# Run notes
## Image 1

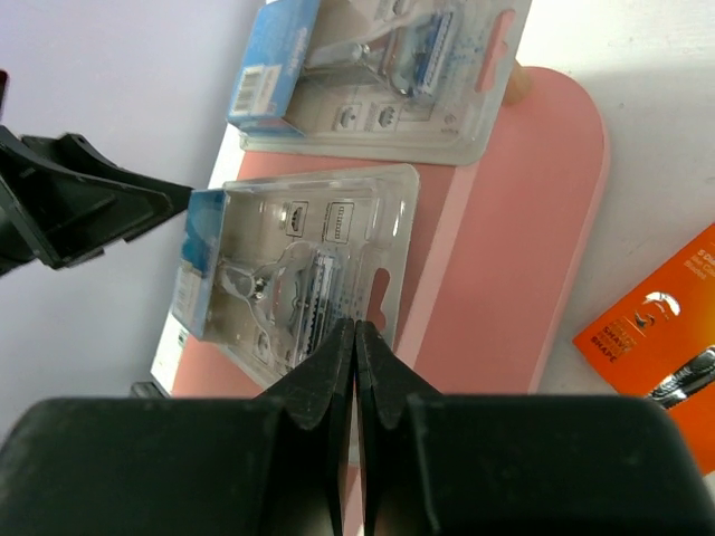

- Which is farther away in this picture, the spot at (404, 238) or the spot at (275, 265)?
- The spot at (275, 265).
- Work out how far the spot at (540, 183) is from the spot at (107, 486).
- Approximately 0.348 meters.
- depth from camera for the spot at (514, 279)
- Approximately 0.329 meters.
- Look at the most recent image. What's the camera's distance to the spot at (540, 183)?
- Approximately 0.330 meters.
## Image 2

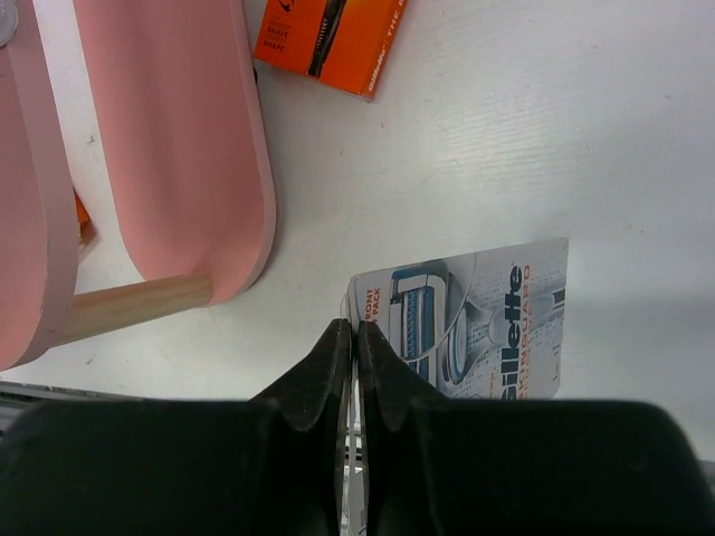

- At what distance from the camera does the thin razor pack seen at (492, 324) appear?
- Approximately 0.217 meters.
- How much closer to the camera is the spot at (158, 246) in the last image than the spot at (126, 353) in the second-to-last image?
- 0.377 meters.
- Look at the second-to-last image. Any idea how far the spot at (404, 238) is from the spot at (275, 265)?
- Approximately 0.071 meters.
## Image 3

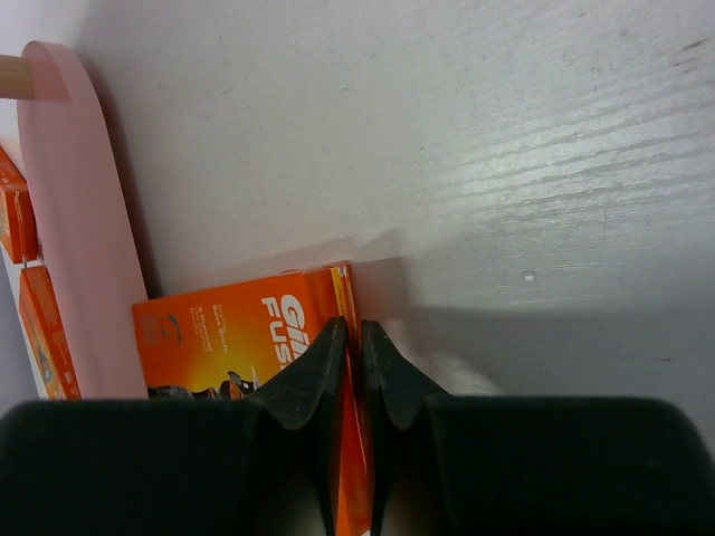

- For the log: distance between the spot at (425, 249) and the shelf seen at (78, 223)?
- Approximately 0.273 meters.
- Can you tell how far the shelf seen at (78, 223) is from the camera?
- Approximately 0.307 meters.
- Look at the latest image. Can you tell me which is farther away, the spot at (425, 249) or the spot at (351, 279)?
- The spot at (351, 279).
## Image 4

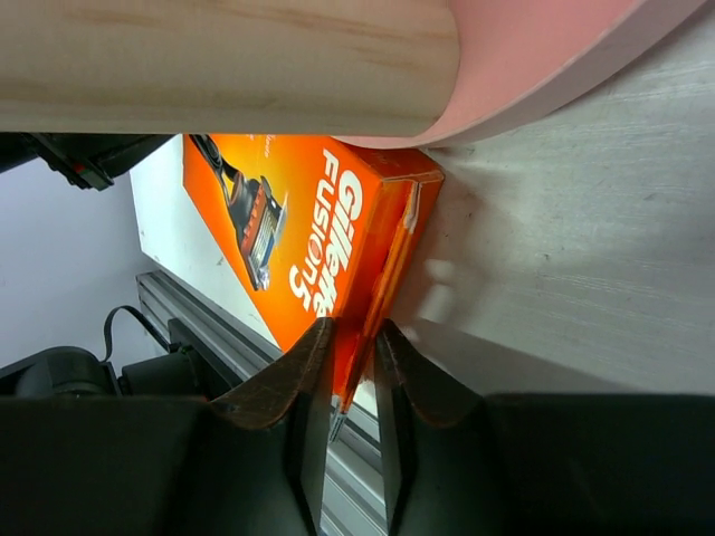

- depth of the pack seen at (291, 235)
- Approximately 0.168 meters.
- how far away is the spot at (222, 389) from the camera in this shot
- Approximately 0.346 meters.
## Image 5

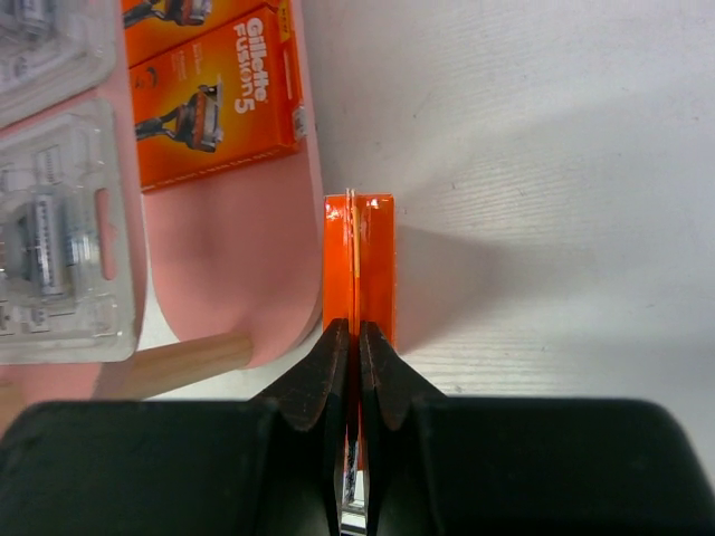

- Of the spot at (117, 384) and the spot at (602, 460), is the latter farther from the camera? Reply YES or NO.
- NO.
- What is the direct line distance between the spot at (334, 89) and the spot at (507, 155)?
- Approximately 0.142 meters.
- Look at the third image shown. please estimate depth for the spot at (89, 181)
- Approximately 0.278 meters.
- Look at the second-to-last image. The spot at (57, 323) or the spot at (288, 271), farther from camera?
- The spot at (57, 323).
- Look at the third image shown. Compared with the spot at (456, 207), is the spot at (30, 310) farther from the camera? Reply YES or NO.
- YES.
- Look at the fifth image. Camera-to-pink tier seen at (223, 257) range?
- Approximately 0.356 meters.
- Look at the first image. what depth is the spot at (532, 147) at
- Approximately 0.340 meters.
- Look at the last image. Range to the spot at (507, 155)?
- Approximately 0.285 meters.
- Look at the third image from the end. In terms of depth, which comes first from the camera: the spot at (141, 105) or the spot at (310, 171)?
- The spot at (310, 171).
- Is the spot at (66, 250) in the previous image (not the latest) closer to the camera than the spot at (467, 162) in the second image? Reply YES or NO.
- NO.
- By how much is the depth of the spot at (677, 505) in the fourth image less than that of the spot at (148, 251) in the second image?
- 0.381 meters.
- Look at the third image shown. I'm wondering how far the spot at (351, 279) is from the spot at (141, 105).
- Approximately 0.192 meters.
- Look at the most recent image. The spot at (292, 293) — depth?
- Approximately 0.329 meters.
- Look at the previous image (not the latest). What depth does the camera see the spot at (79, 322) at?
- Approximately 0.599 meters.
